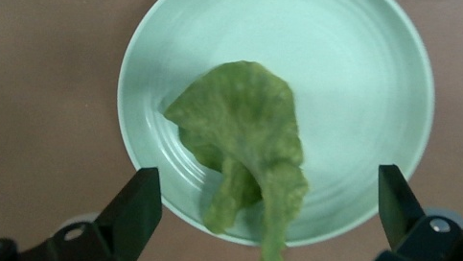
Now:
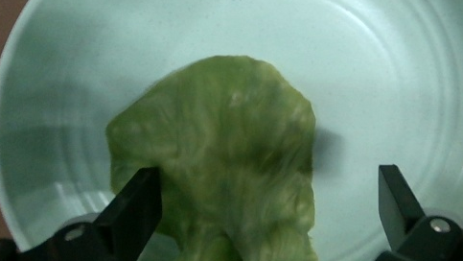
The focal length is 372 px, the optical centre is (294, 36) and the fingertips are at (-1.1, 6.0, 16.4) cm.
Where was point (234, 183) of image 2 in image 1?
[244, 136]
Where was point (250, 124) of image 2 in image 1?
[250, 100]
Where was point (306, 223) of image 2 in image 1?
[297, 160]
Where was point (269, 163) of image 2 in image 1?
[265, 123]
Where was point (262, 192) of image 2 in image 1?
[263, 141]
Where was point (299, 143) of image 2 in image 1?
[284, 110]
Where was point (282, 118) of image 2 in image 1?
[269, 94]
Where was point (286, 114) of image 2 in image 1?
[271, 92]
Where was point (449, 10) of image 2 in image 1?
[384, 19]
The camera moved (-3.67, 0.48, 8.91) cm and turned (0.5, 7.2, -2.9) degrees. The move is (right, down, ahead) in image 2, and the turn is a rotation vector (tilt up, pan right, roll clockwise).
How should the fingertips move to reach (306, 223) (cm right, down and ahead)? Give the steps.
In image 1: (297, 160)
Lens distortion: small
With the camera's turn undone = (297, 160) rotated by (-0.5, -7.2, 2.9) degrees = (244, 163)
Disparity in x = 244 − 306 = -62 px
Pixels from centre = 244 − 294 = -50 px
Depth = (focal length × move right − pixels from centre × move ahead) ÷ disparity = (372 × (-3.67) − (-50) × 8.91) ÷ (-62) = (-1365.24 − (-445.5)) ÷ (-62) = -919.74 ÷ (-62) = 14.8 cm
Right of the camera = (x − centre x) × depth ÷ focal length = (306 − 294) × 14.8 ÷ 372 = 0.5 cm
Down from the camera = (y − centre y) × depth ÷ focal length = (223 − 36) × 14.8 ÷ 372 = 7.4 cm
Offset = (right, down, depth) − fingertips = (0.5, 7.4, 14.8) − (-1.1, 6.0, 16.4) = (1.6, 1.4, -1.6) cm
Between the fingers? maybe
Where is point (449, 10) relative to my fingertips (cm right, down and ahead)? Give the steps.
In image 1: (384, 19)
Lens distortion: small
With the camera's turn undone = (384, 19) rotated by (-0.5, -7.2, 2.9) degrees = (336, 26)
Disparity in x = 336 − 449 = -113 px
Pixels from centre = 336 − 294 = 42 px
Depth = (focal length × move right − pixels from centre × move ahead) ÷ disparity = (372 × (-3.67) − 42 × 8.91) ÷ (-113) = (-1365.24 − 374.22) ÷ (-113) = -1739.46 ÷ (-113) = 15.4 cm
Right of the camera = (x − centre x) × depth ÷ focal length = (449 − 294) × 15.4 ÷ 372 = 6.4 cm
Down from the camera = (y − centre y) × depth ÷ focal length = (10 − 36) × 15.4 ÷ 372 = -1.1 cm
Offset = (right, down, depth) − fingertips = (6.4, -1.1, 15.4) − (-1.1, 6.0, 16.4) = (7.5, -7.1, -1.0) cm
Between the fingers? no
